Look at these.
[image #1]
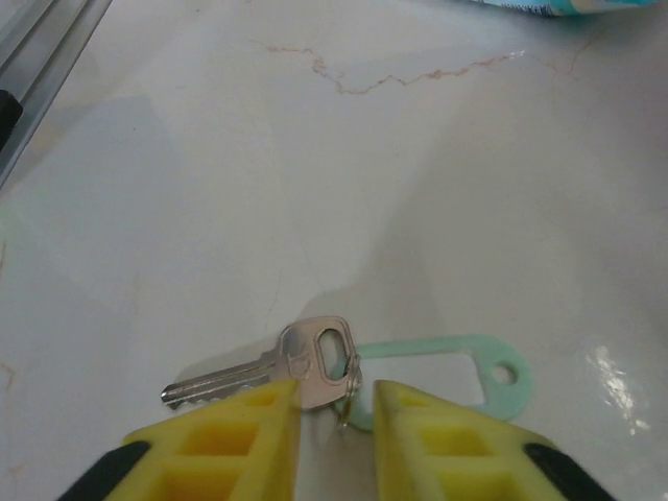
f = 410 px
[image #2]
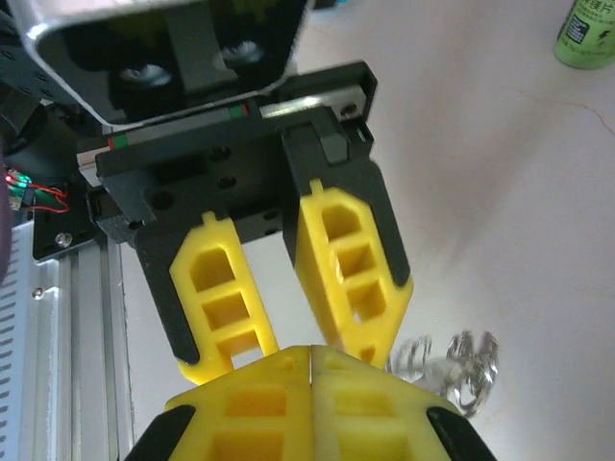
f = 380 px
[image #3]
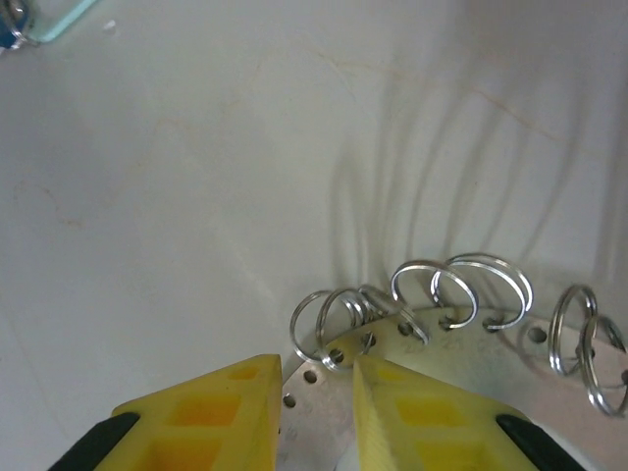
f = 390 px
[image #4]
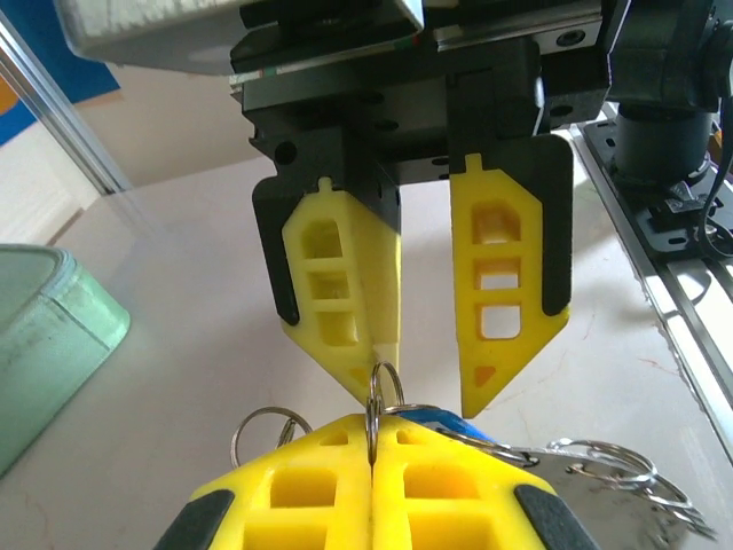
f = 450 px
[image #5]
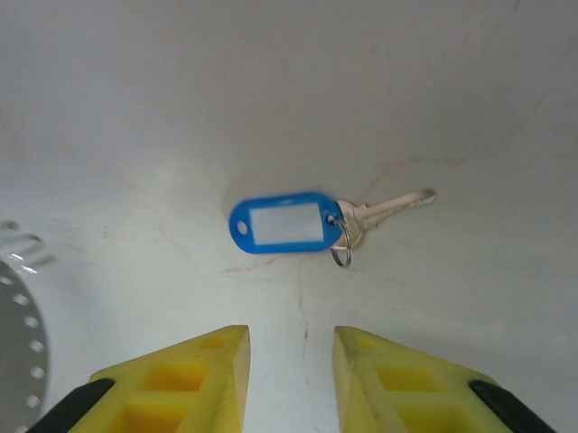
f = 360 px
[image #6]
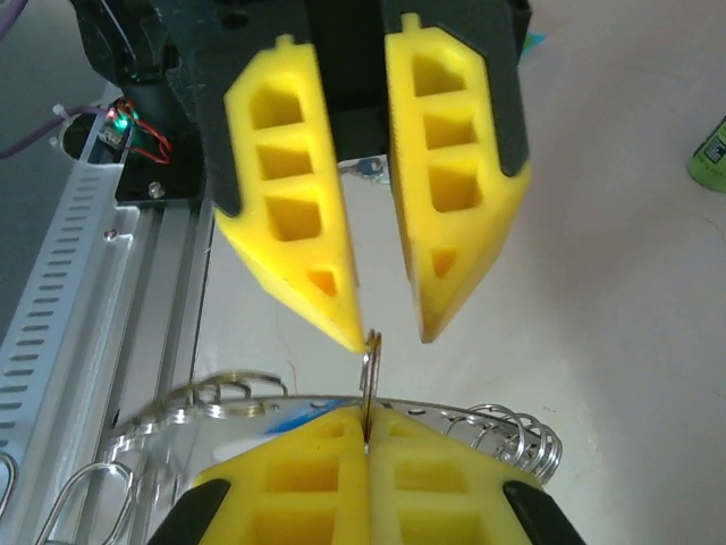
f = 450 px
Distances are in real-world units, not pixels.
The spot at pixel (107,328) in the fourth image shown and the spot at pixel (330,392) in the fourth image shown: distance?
around 9.5 inches
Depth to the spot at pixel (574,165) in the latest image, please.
around 15.8 inches
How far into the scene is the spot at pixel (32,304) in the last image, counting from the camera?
around 12.5 inches
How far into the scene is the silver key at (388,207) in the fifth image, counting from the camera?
around 4.8 inches
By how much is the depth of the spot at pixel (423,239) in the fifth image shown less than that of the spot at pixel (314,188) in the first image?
1.3 inches
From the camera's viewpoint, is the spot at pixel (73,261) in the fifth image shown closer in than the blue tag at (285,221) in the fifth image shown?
no
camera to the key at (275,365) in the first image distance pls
around 4.3 inches
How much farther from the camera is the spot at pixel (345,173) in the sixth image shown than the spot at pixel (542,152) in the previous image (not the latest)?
11.5 inches
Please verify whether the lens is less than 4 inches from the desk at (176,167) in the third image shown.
no
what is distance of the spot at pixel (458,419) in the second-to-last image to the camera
around 2.3 inches
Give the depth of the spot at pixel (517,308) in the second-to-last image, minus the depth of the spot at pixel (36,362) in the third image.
-1.8 inches
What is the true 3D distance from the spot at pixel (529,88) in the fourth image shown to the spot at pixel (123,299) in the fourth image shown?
around 19.6 inches
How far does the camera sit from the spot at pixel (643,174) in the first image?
around 5.4 inches
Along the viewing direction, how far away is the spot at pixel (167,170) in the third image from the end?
around 31.0 inches
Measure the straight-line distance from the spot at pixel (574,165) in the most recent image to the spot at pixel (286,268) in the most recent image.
around 15.2 inches
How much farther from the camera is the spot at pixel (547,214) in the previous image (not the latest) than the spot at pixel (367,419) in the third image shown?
1.2 inches
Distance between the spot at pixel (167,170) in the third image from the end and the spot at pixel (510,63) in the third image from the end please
around 31.7 inches
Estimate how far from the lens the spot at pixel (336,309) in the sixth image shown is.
around 3.5 inches
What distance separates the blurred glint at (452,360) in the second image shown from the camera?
around 9.6 inches
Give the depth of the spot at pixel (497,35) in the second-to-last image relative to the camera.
around 3.8 inches
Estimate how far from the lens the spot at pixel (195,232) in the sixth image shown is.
around 14.0 inches
